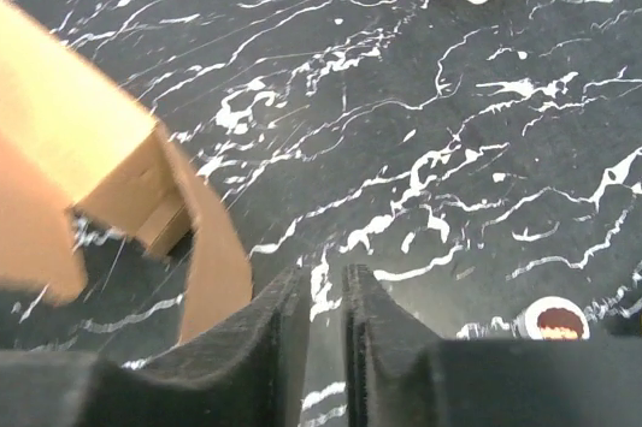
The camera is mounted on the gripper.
If the paper box near (59, 144) is the target, which direction of camera turn would worsen the aim, right or left?

right

Is it true that the small white round cap near (553, 319) is anywhere but the right half of the image?

no

